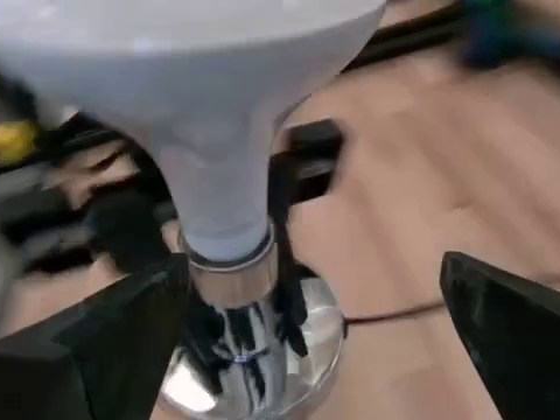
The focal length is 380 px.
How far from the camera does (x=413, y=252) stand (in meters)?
0.36

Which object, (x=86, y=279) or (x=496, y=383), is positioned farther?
(x=86, y=279)

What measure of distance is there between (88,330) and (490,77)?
0.58 metres

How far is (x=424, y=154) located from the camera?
444 mm

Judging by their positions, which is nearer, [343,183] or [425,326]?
[425,326]

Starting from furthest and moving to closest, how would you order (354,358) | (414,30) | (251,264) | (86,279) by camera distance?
(414,30), (86,279), (354,358), (251,264)

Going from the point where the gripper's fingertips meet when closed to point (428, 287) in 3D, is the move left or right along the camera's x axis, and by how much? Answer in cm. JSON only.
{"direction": "right", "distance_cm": 12.3}

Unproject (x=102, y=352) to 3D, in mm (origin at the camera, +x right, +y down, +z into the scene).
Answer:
(-29, 24, 62)

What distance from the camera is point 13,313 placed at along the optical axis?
1.415ft

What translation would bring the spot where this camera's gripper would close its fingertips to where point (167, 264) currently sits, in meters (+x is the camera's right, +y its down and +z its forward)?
(-0.039, -0.005, -0.016)

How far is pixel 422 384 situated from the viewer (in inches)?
11.46

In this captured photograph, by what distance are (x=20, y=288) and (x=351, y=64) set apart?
0.55 metres

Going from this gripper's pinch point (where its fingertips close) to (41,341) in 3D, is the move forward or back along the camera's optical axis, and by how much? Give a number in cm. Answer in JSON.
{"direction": "back", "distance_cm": 5.0}

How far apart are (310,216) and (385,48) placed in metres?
0.33

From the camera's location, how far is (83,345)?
0.06 metres

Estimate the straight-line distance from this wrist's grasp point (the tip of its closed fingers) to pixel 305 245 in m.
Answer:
0.29

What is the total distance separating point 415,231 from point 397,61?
0.32 m

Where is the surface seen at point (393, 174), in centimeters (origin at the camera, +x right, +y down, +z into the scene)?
(13.1, -4.1, 43.5)

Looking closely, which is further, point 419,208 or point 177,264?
point 419,208

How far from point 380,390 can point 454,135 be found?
0.31 m

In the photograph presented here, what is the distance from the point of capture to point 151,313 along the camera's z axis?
7.9cm

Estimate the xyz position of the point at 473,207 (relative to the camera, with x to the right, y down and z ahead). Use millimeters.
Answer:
(197, -3, 383)

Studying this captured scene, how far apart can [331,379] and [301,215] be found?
0.18 meters

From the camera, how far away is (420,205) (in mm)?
398

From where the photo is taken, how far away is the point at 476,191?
39.4 cm

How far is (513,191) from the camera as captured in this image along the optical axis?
38.4 centimetres

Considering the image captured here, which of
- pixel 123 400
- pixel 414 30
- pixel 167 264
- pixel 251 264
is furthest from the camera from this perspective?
pixel 414 30
